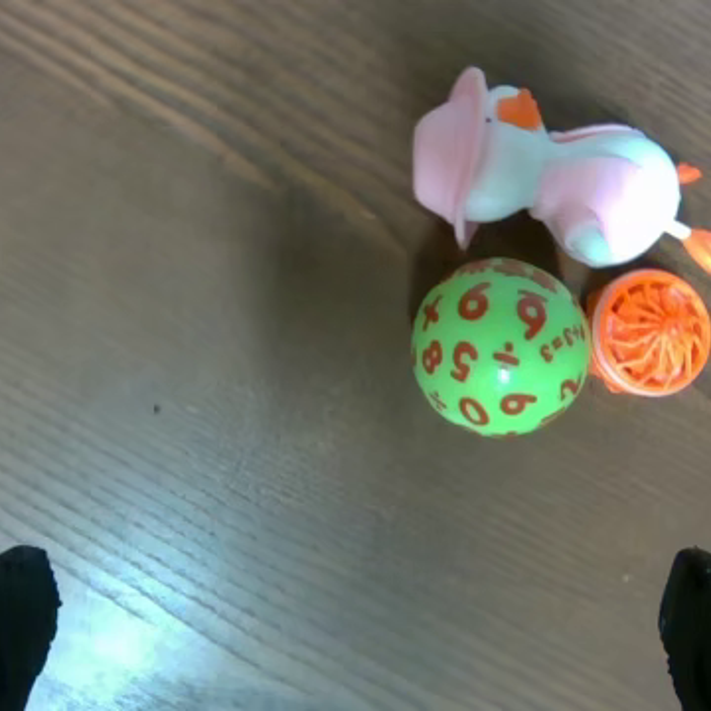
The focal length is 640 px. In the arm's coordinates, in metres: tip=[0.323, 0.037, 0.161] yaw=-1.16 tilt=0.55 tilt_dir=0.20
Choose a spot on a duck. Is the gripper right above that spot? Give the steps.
Duck: at (591, 176)
Spot straight below the gripper: (289, 471)
Offset right in the picture ≈ 0.107 m
Offset up in the picture ≈ 0.114 m
Picture right, in the arm's axes = (cos(yaw), sin(yaw)) = (cos(-1.16), sin(-1.16)) = (0.399, -0.917)
Picture up, in the arm's axes = (-sin(yaw), cos(yaw)) = (0.917, 0.399)
Move = offset right · picture right + offset up · picture up = 0.107 · (0.399, -0.917) + 0.114 · (0.917, 0.399) = (0.147, -0.053) m
Goal = tip + move = (0.323, 0.037) + (0.147, -0.053) = (0.470, -0.016) m
Distance to move = √(0.147² + (-0.053)²) = 0.156 m
Lined up (within 0.02 m)? 0.156 ≥ 0.02, so no
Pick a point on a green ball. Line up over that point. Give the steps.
Green ball: at (498, 322)
Spot straight below the gripper: (289, 471)
Offset right in the picture ≈ 0.065 m
Offset up in the picture ≈ 0.056 m
Picture right, in the arm's axes = (cos(yaw), sin(yaw)) = (cos(-1.16), sin(-1.16)) = (0.399, -0.917)
Picture up, in the arm's axes = (-sin(yaw), cos(yaw)) = (0.917, 0.399)
Move = offset right · picture right + offset up · picture up = 0.065 · (0.399, -0.917) + 0.056 · (0.917, 0.399) = (0.077, -0.037) m
Goal = tip + move = (0.323, 0.037) + (0.077, -0.037) = (0.400, 0.000) m
Distance to move = √(0.077² + (-0.037)²) = 0.085 m
Already lined up (within 0.02 m)? 0.085 ≥ 0.02, so no
